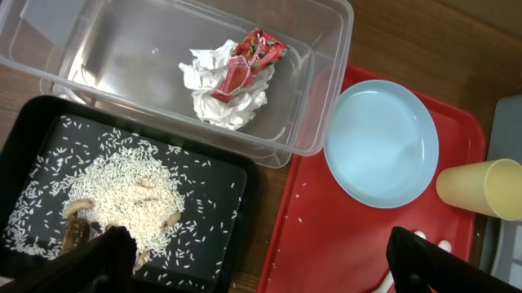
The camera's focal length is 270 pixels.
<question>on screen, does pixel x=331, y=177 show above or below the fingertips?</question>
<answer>above</answer>
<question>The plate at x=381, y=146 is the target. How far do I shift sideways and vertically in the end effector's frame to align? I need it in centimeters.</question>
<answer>18.0 centimeters to the right, 10.1 centimeters down</answer>
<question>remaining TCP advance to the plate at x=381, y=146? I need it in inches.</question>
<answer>11.2 inches</answer>
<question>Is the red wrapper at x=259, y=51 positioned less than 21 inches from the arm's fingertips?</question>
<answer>yes</answer>
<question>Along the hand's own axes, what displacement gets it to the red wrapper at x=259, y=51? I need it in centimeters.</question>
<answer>0.2 centimeters to the left, 3.2 centimeters up, 30.1 centimeters forward</answer>
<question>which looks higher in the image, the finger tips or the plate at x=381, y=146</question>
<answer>the plate at x=381, y=146</answer>
